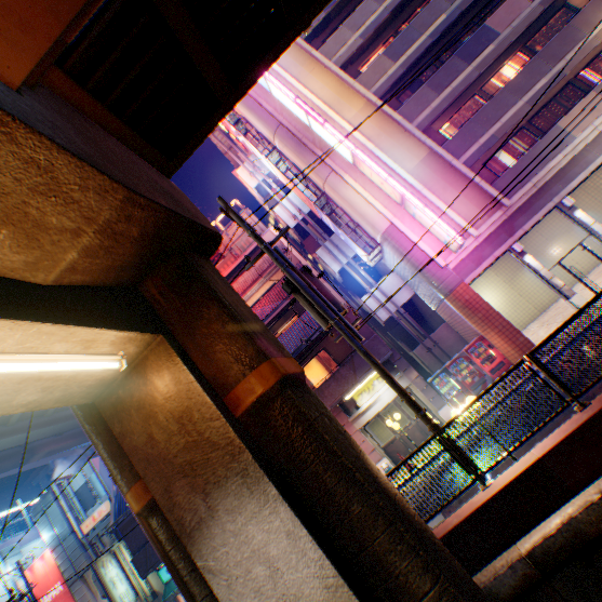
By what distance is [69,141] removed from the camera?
3301 mm

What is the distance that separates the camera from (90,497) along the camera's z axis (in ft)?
74.2

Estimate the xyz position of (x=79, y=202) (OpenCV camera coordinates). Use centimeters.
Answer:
(-218, -96, 345)

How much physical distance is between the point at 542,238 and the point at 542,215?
802cm

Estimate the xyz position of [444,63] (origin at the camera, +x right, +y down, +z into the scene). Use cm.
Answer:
(810, -1335, 2017)

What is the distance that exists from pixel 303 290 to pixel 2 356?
5825 mm

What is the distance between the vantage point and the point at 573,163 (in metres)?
16.2

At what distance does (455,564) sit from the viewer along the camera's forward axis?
15.8ft

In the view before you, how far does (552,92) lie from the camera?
711 inches

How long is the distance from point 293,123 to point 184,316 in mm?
18386

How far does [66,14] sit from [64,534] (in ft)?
96.7

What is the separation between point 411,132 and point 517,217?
22.1 ft

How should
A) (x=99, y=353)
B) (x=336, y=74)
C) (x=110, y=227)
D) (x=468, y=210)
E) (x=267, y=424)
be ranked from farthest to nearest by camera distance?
1. (x=336, y=74)
2. (x=468, y=210)
3. (x=267, y=424)
4. (x=99, y=353)
5. (x=110, y=227)

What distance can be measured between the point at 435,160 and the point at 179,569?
1909cm

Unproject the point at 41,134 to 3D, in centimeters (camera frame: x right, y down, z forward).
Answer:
(-207, -132, 283)

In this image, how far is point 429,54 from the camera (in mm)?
20175

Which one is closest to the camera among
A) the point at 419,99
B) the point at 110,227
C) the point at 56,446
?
the point at 110,227

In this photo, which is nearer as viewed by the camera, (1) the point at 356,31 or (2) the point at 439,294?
(2) the point at 439,294

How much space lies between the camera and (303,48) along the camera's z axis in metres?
20.8

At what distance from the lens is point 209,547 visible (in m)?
4.38

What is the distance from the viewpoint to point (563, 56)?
16912 millimetres

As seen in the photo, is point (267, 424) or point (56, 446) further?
point (56, 446)

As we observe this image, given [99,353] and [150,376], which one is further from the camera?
[150,376]
